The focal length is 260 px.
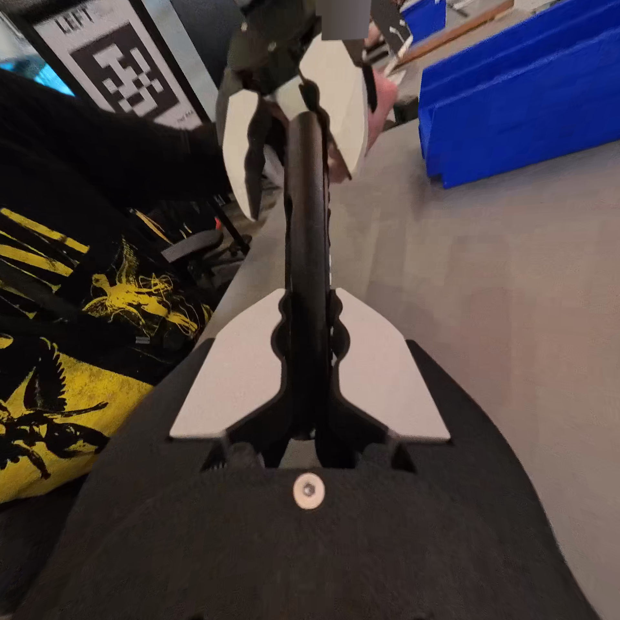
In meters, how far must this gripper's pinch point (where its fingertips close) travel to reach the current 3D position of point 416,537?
0.112

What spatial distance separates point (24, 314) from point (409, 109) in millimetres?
982

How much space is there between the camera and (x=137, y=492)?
2.06 inches

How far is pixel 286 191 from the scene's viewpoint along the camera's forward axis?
141 millimetres

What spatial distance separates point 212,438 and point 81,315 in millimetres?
303

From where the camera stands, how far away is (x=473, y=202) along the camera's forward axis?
31.2cm

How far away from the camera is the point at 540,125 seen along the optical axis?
0.912 ft

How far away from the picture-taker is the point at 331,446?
0.111 meters

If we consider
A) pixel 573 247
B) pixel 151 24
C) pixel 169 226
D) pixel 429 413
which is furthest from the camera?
pixel 169 226

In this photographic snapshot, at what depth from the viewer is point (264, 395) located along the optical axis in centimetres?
7.2

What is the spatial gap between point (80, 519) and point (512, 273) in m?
0.294

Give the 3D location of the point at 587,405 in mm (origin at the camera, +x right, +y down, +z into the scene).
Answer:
(163, 56, 152)

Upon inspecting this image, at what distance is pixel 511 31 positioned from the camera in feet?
1.181

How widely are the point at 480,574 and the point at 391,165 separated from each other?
540mm

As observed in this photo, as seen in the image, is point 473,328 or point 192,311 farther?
point 192,311

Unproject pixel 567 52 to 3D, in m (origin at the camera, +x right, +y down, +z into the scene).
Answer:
(0.228, -0.229, 0.231)

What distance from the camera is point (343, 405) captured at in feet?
0.230

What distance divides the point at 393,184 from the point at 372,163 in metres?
0.126

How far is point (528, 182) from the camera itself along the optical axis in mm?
295

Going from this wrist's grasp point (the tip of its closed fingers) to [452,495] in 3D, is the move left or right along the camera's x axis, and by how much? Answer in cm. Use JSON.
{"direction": "right", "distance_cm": 2.9}

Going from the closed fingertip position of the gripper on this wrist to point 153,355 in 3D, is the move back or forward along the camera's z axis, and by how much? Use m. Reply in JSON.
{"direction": "forward", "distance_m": 0.184}

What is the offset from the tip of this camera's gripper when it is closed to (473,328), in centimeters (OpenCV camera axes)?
(13.2, 2.4, 6.7)

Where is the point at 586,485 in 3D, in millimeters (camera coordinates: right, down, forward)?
(141, 89, 132)

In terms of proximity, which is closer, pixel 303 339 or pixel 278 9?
pixel 303 339

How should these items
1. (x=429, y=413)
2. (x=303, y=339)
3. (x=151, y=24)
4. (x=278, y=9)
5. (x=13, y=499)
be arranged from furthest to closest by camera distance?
1. (x=151, y=24)
2. (x=13, y=499)
3. (x=278, y=9)
4. (x=303, y=339)
5. (x=429, y=413)

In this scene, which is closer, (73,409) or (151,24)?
(73,409)

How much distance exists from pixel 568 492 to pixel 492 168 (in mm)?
340
